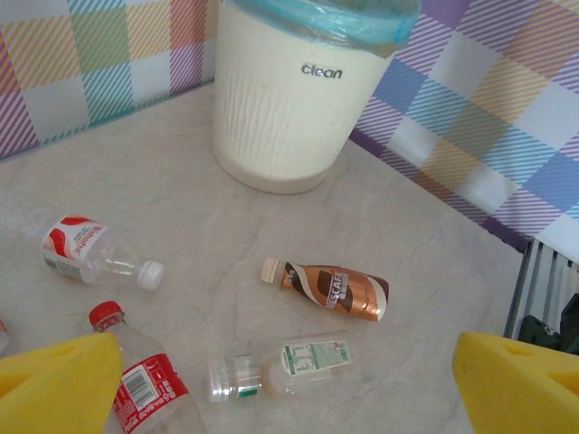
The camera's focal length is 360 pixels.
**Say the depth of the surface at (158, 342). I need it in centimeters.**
~39.1 centimeters.

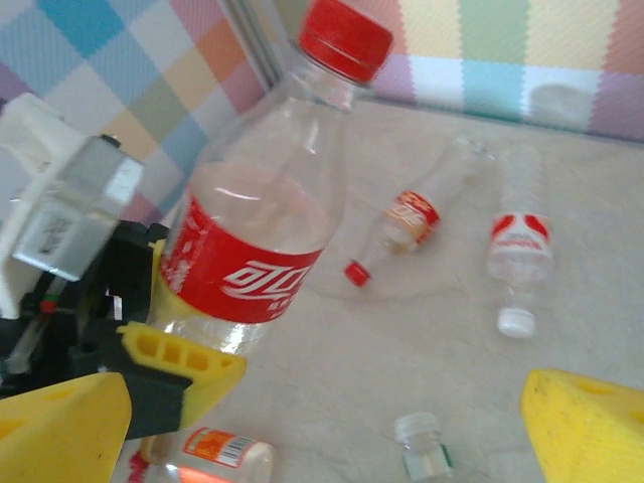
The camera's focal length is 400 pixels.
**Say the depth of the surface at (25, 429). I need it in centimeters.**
~6.6 centimeters.

